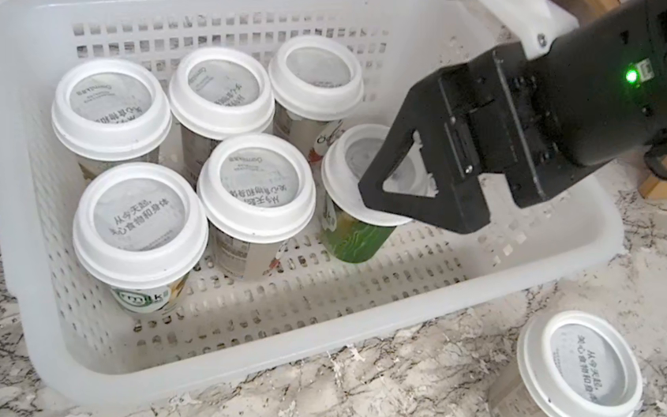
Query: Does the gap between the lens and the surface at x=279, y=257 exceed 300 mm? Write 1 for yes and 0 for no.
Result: 1
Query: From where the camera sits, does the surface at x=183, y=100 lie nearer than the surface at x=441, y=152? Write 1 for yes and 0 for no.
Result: 0
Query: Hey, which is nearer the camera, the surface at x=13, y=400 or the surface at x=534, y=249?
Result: surface at x=13, y=400
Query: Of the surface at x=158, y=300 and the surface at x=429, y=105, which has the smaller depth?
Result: surface at x=429, y=105
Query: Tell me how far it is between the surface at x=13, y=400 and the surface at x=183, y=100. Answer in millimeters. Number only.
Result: 196
